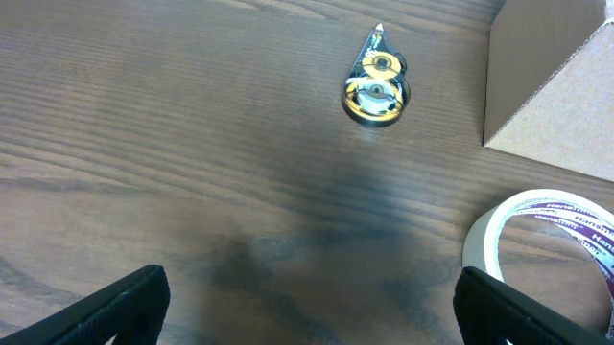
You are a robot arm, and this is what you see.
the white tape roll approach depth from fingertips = 7.6 cm
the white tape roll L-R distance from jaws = 15.2 cm right
